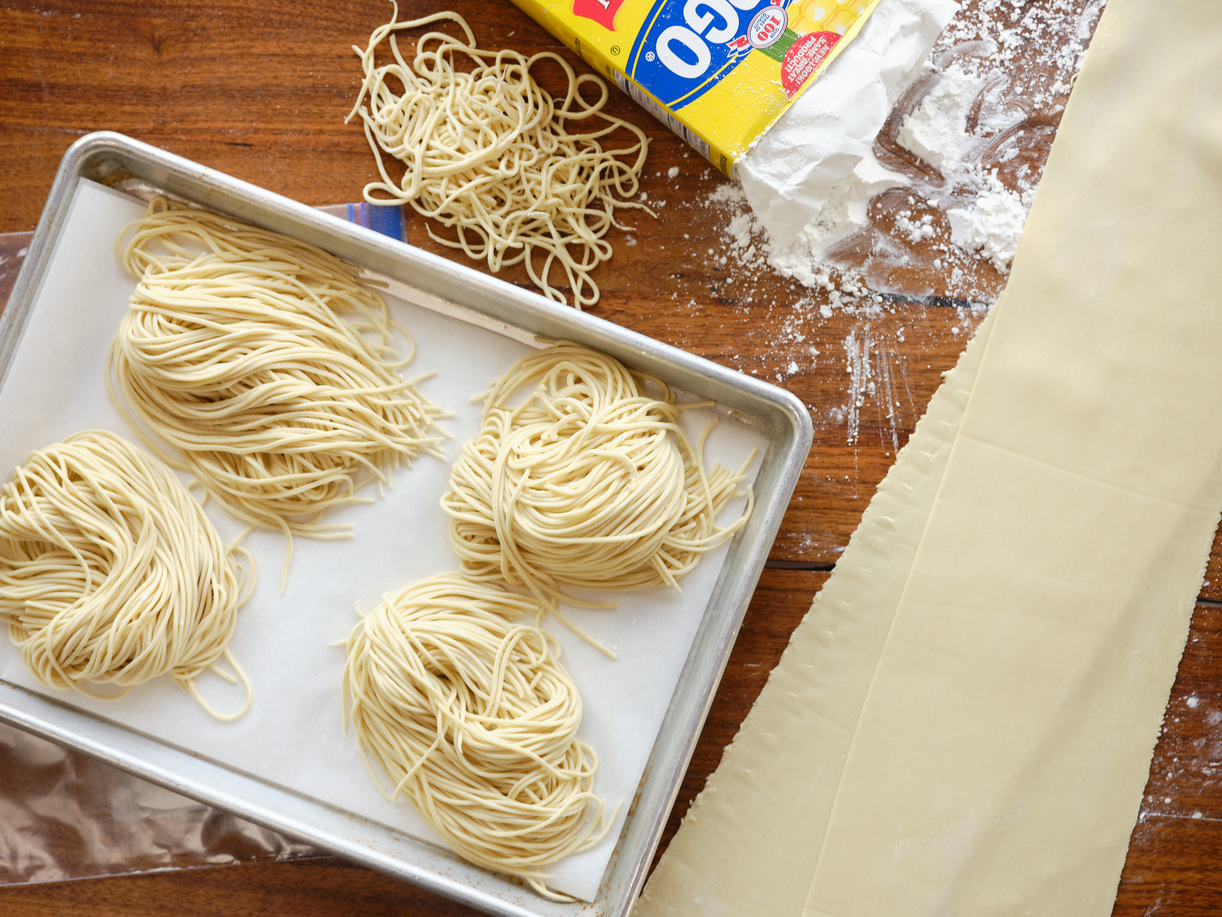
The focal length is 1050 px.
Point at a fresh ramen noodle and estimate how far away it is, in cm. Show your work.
Position in the image: (262, 369)
Edges: (125, 230), (379, 482)
Span in the image = √((379 − 125)² + (482 − 230)²) = 358 px
True span ≈ 15.3 cm
Distance from the camera = focal length × true span / span in the image = 1050 × 15.3 / 358 = 44.9 cm
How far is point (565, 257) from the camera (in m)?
0.470
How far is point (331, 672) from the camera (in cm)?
45.4
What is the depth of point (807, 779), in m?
0.465
